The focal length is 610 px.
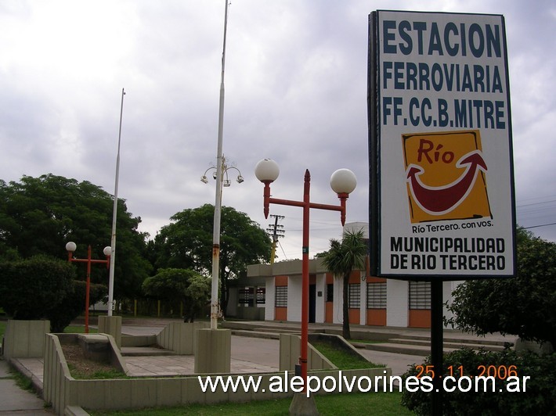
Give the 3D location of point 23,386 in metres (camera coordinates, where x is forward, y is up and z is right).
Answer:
(13.09, -3.85, -5.47)

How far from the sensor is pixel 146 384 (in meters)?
9.75

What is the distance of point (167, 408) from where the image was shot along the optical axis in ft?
31.7

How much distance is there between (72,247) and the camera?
24672mm

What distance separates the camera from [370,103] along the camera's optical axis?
5309 millimetres

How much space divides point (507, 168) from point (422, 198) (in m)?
0.80

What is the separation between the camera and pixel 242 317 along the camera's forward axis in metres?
59.7

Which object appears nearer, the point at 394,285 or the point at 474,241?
the point at 474,241

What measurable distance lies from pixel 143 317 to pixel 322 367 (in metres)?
47.2

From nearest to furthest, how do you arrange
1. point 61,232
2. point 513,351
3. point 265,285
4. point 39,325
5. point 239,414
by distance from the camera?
point 513,351 < point 239,414 < point 39,325 < point 61,232 < point 265,285

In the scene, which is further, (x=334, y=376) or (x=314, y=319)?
(x=314, y=319)

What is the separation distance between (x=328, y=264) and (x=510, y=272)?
27900 mm

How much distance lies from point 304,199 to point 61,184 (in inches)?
1572

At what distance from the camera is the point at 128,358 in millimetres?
18547

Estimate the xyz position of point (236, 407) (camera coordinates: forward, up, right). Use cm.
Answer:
(1002, -328, -68)

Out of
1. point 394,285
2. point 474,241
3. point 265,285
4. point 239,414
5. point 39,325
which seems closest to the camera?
point 474,241

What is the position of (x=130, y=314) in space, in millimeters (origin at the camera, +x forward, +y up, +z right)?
(64625, -11357, -15683)

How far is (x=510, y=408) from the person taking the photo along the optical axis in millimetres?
6133

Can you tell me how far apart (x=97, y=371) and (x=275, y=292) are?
38382mm

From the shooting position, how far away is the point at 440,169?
5.06 meters

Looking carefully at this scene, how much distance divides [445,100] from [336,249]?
27.7m

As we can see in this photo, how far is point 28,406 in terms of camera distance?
10742 mm

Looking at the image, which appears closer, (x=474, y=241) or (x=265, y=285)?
(x=474, y=241)
